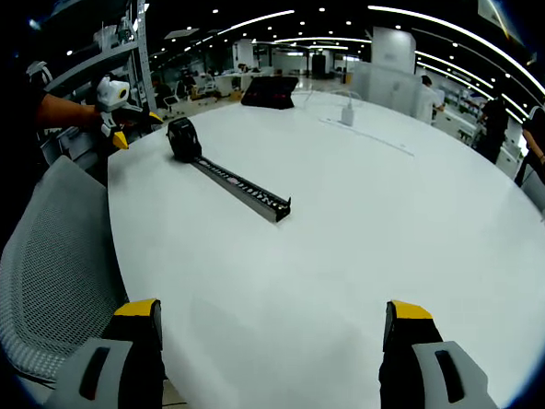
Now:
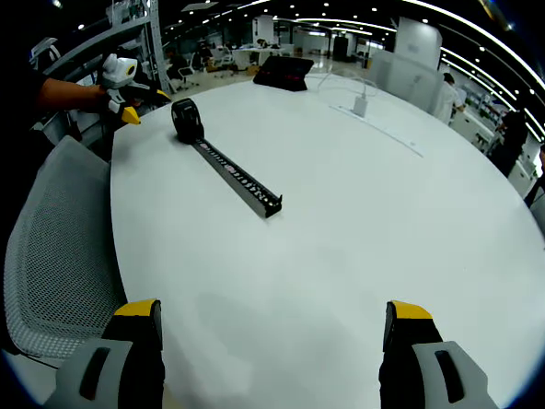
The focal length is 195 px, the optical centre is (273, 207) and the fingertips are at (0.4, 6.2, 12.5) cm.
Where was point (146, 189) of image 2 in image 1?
[147, 205]
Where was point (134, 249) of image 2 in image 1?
[138, 259]
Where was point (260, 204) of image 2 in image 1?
[269, 210]
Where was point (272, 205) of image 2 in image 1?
[282, 209]
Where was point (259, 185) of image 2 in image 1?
[265, 192]
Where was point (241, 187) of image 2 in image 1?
[247, 196]
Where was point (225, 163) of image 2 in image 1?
[227, 176]
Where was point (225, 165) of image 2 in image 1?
[227, 178]
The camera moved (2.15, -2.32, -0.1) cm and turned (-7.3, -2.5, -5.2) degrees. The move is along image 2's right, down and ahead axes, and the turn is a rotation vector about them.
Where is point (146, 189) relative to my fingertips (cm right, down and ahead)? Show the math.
Same point in image 1: (147, 205)
Lens distortion: too large to triangulate
Depth by eye: about 26.6 cm
Right of the camera: about -20.4 cm
Down from the camera: about -3.0 cm
From the fingertips = (right, down, depth) - fingertips = (-20.4, -3.0, 26.6) - (0.4, 6.2, 12.5) = (-20.8, -9.2, 14.1) cm
Between the fingers? no
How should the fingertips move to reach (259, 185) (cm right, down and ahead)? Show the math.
Same point in image 1: (265, 192)
Lens distortion: small
Corrected for the turn = (265, 192) rotated by (7.3, 2.5, 5.2) degrees = (276, 166)
Parallax in y = 166 - 185 = -19 px
Pixels from centre = 166 - 207 = -41 px
Depth = (focal length * move down - pixels from centre * move ahead) / parallax = (195 * (-2.32) - (-41) * (-0.1)) / (-19) = (-452.4 - 4.1) / (-19) = -456.5 / (-19) = 24.0 cm
Right of the camera = (x - centre x) * depth / focal length = (259 - 273) * 24.0 / 195 = -1.7 cm
Down from the camera = (y - centre y) * depth / focal length = (185 - 207) * 24.0 / 195 = -2.7 cm
From the fingertips = (right, down, depth) - fingertips = (-1.7, -2.7, 24.0) - (0.4, 6.2, 12.5) = (-2.1, -8.9, 11.5) cm
Between the fingers? no
